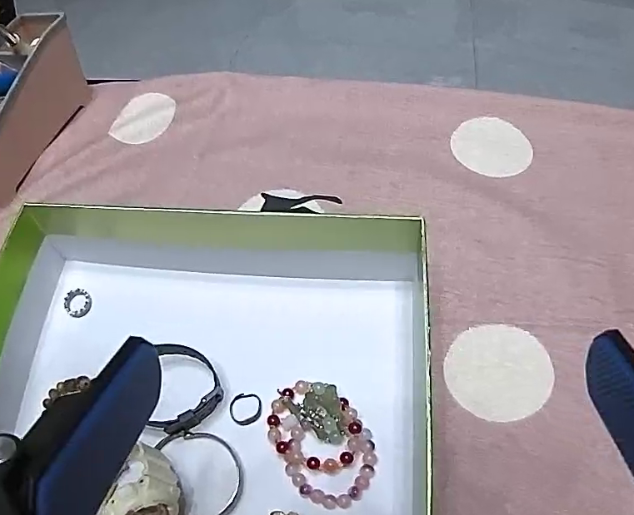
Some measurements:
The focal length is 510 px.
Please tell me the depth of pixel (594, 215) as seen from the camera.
Approx. 36.7 cm.
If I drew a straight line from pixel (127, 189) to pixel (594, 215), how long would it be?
Approx. 39.0 cm.
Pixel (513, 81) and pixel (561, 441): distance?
Approx. 105.7 cm.
